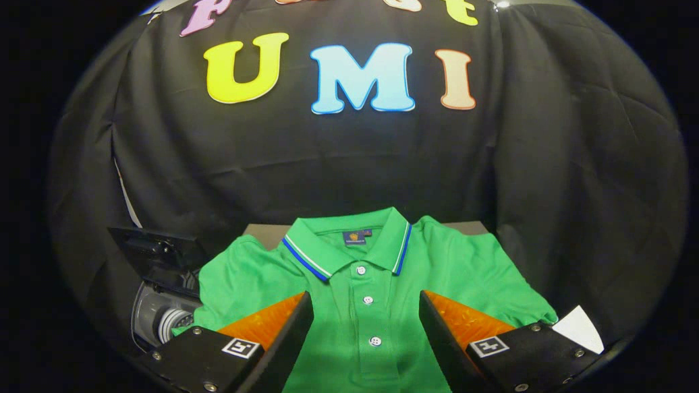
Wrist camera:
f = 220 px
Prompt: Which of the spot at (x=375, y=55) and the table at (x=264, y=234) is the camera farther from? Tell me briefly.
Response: the spot at (x=375, y=55)

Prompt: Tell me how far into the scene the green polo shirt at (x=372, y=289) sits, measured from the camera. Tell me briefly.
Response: Roughly 20.0 centimetres.

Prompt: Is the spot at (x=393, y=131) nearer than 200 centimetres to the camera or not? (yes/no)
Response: yes

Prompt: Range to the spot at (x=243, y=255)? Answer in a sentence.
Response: It's about 23.4 centimetres away.

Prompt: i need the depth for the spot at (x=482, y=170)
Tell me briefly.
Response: Roughly 83.1 centimetres.

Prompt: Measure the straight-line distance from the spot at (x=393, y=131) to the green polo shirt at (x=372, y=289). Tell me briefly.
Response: 67.2 centimetres or so.

